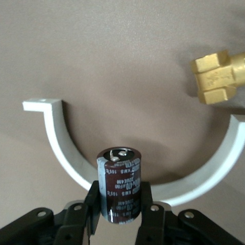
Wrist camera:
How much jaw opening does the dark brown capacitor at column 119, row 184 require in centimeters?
A gripper closing on the dark brown capacitor at column 119, row 184 needs an opening of about 2.8 cm.

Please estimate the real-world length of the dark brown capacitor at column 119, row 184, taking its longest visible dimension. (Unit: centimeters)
Lengthwise, the dark brown capacitor at column 119, row 184 comes in at around 5.3 cm.

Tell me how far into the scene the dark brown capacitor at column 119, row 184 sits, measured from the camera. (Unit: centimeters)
The dark brown capacitor at column 119, row 184 lies at roughly 12.9 cm from the camera.

